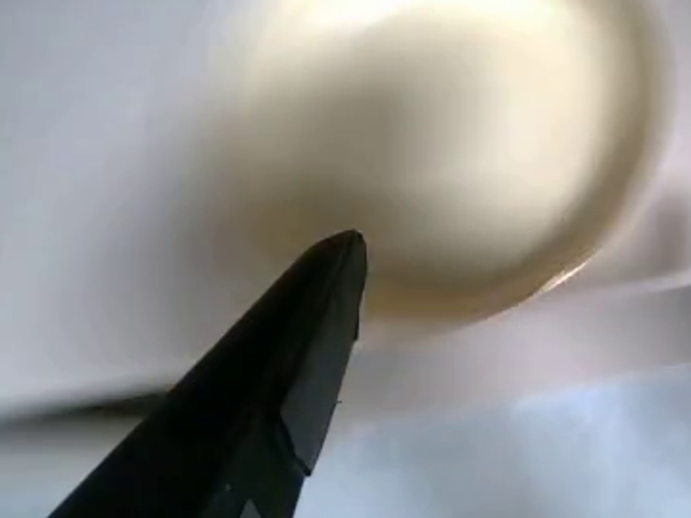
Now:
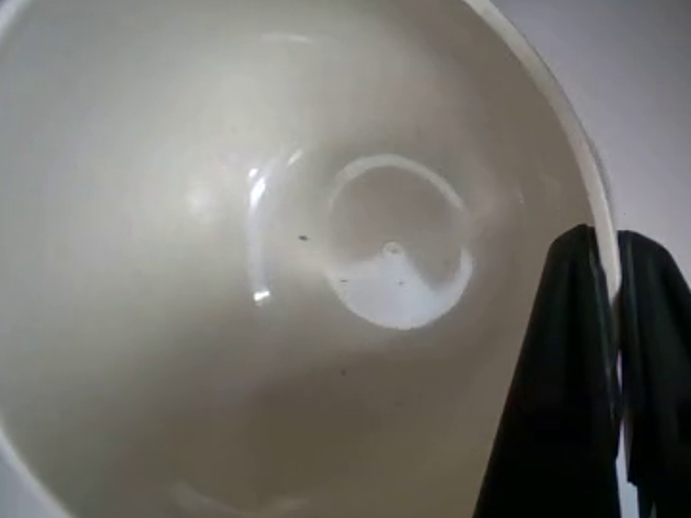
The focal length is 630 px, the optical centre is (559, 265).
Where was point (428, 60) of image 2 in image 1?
out of view
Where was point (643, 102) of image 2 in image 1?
out of view
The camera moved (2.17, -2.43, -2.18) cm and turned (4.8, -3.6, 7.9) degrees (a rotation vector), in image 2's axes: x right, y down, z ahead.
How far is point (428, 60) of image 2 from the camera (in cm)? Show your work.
Same point in image 1: out of view, so can't triangulate
Depth ≈ 15.1 cm
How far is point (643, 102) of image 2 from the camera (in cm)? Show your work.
Same point in image 1: out of view, so can't triangulate
Depth ≈ 24.8 cm
